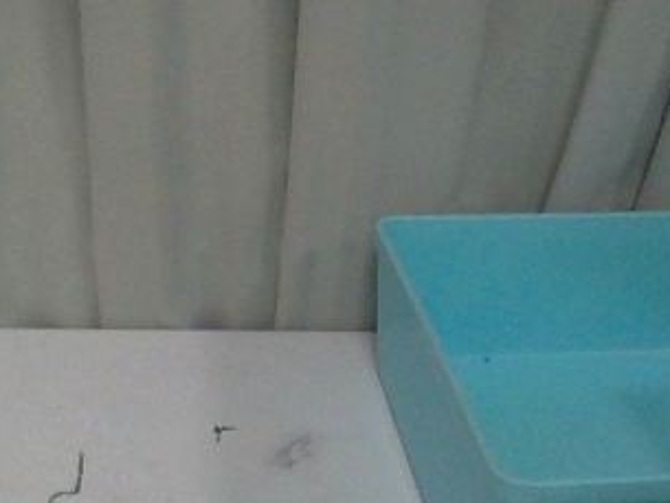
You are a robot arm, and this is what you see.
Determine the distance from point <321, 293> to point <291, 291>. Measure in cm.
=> approximately 2.1 centimeters
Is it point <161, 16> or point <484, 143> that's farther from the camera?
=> point <484, 143>
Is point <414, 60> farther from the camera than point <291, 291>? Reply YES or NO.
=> NO
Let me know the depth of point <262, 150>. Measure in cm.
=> approximately 53.4 centimeters
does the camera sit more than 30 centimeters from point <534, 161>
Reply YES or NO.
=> YES
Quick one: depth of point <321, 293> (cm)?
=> approximately 59.1 centimeters
